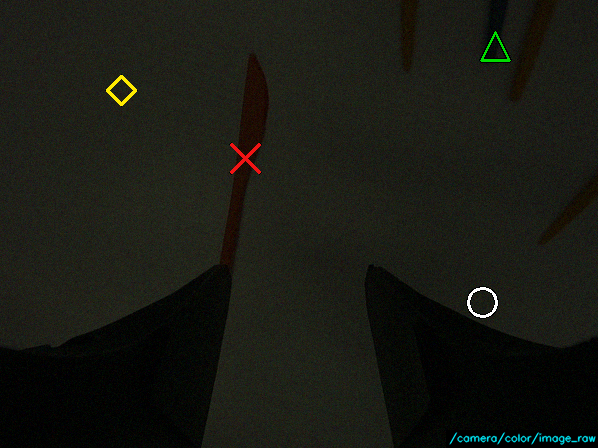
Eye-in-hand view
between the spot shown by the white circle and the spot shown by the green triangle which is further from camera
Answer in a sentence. When the spot shown by the white circle and the spot shown by the green triangle are compared by camera distance, the farther is the spot shown by the white circle.
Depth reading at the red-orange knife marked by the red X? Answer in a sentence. The red-orange knife marked by the red X is at a depth of 21.0 centimetres.
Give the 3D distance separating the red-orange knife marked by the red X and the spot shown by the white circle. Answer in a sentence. The segment joining the red-orange knife marked by the red X and the spot shown by the white circle has a length of 17.2 centimetres.
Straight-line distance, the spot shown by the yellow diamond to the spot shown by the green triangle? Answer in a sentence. The spot shown by the yellow diamond and the spot shown by the green triangle are 19.4 centimetres apart.
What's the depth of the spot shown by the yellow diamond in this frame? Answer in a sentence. From where the picture was taken, the spot shown by the yellow diamond is about 20.2 centimetres away.
